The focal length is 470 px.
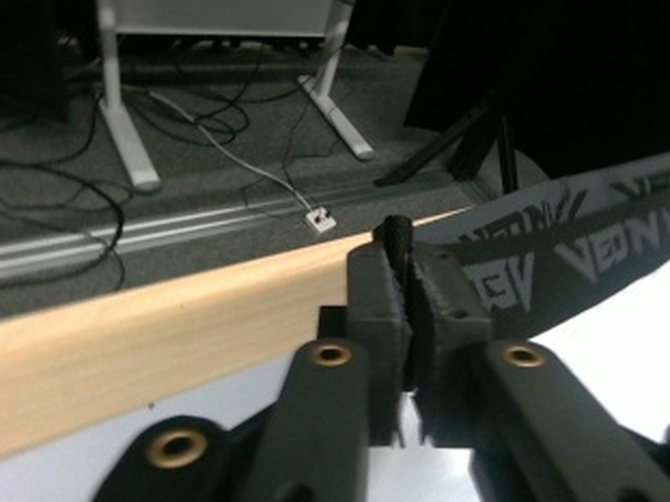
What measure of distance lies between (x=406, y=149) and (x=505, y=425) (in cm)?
180.0

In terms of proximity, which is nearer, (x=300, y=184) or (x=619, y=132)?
(x=619, y=132)

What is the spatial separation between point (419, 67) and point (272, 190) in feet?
4.04

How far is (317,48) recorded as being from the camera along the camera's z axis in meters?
2.08

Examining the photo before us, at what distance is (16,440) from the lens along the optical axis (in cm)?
26.5

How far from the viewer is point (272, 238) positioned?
1.36m

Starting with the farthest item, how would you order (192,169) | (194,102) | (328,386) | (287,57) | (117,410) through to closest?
(287,57) > (194,102) > (192,169) > (117,410) > (328,386)

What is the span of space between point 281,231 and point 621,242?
1.22 meters

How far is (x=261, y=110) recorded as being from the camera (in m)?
1.73

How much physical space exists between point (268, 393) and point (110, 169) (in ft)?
4.17

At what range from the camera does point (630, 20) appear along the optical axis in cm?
114.1

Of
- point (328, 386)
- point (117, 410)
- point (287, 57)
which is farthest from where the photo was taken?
point (287, 57)

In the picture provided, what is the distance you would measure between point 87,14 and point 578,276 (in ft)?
5.78

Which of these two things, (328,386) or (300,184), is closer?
(328,386)

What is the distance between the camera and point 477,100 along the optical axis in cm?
153.7

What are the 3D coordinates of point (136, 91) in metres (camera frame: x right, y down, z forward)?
(-0.674, -0.544, 1.620)

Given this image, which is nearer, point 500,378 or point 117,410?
point 500,378

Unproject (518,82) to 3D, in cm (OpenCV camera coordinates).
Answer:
(54.9, -50.4, 137.4)

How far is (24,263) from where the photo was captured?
3.654 feet

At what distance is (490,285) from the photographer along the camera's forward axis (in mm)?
175

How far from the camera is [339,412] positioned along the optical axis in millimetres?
60

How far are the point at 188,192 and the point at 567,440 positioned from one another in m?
1.42

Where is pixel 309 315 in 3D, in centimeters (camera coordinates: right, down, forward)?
(-2.0, 5.0, 36.7)
